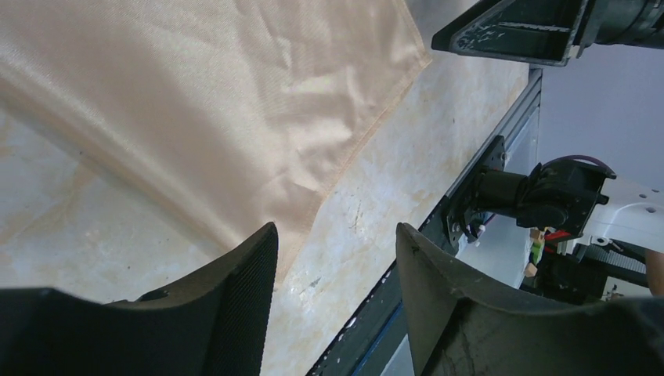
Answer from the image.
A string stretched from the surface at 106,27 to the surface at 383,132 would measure 22.2cm.
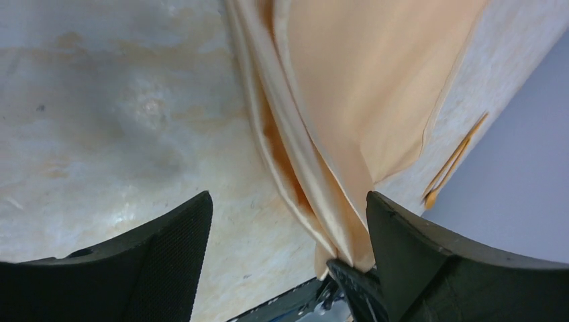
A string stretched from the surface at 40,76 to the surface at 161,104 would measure 4.1cm.
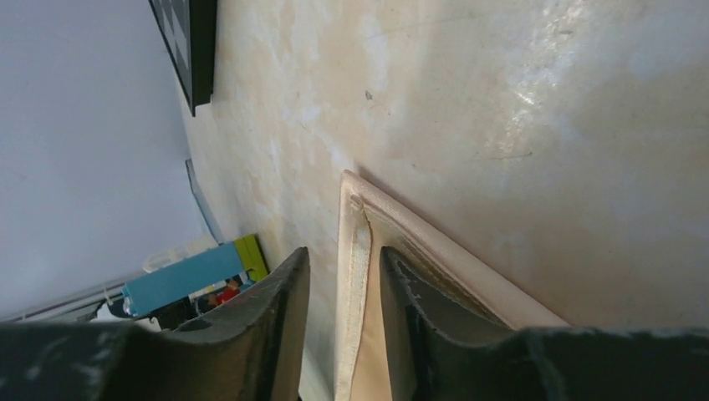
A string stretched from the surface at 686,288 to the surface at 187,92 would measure 37.1cm.
